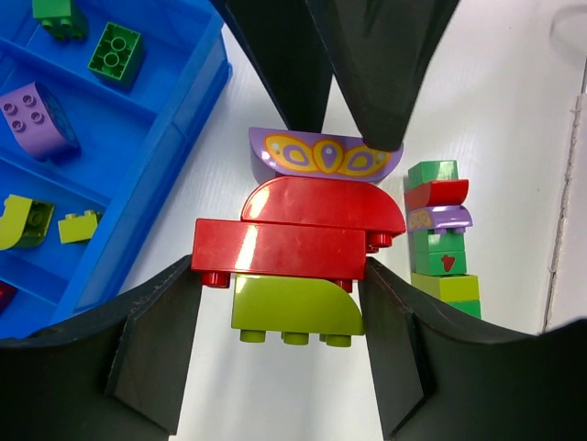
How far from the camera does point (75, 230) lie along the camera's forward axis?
0.965 feet

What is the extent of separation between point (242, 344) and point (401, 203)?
19.9cm

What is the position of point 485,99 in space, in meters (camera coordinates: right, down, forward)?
(0.189, -0.121, 0.358)

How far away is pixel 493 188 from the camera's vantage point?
351 mm

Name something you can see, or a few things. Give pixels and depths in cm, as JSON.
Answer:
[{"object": "blue tray", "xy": [164, 164], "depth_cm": 30.0}]

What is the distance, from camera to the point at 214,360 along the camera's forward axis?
1.065ft

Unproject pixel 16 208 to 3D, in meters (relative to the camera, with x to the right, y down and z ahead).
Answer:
(-0.231, -0.010, 0.292)

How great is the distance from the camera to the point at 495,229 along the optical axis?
348 millimetres

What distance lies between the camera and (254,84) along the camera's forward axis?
1.137ft

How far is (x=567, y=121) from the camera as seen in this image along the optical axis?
14.18 inches

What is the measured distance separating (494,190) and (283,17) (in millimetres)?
287

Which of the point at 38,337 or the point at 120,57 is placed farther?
the point at 120,57

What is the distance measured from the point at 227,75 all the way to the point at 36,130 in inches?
6.60

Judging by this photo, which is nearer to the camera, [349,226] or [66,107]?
[349,226]

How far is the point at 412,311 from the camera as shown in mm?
87

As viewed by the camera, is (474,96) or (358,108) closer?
(358,108)

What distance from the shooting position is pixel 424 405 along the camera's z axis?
0.075m

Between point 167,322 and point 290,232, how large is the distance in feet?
0.166
